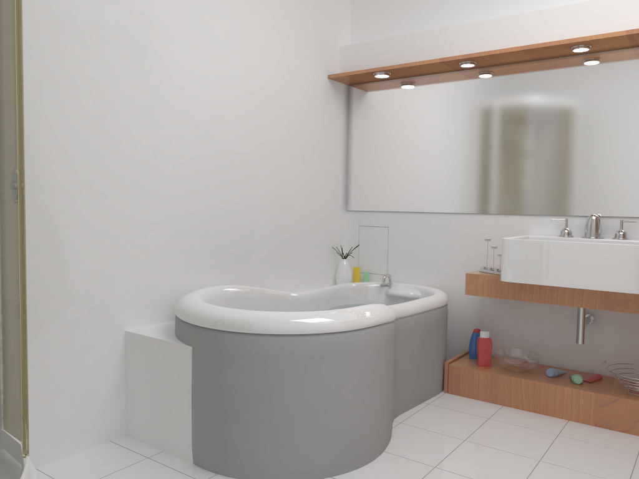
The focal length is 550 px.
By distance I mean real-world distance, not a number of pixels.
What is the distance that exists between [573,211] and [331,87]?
5.66 ft

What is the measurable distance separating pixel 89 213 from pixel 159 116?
586 mm

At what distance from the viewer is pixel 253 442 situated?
214 cm

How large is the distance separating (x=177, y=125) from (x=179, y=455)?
1523 millimetres

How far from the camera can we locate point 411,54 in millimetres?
3491

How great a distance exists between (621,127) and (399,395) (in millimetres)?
1841

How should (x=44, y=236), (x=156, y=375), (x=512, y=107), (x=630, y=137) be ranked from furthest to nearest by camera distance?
(x=512, y=107) → (x=630, y=137) → (x=156, y=375) → (x=44, y=236)

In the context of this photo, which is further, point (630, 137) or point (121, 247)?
point (630, 137)

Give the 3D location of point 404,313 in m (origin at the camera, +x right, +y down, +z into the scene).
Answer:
(0.44, 0.38, 2.84)

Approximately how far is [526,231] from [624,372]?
3.01 feet

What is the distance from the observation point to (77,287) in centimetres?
232

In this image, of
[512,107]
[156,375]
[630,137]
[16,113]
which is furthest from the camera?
[512,107]

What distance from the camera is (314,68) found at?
3583 millimetres

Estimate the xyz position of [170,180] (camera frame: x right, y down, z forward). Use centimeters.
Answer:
(-73, -29, 269)

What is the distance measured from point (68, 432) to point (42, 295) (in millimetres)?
602

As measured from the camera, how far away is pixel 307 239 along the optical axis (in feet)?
11.9

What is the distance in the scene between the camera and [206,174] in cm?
288

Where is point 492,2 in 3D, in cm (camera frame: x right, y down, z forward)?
(104, -142, 332)

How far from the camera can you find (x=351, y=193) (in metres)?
3.95

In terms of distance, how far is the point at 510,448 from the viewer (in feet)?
8.14

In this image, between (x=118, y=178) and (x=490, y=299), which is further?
(x=490, y=299)

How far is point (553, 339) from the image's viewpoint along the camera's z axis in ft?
10.5

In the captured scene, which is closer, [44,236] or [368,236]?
[44,236]
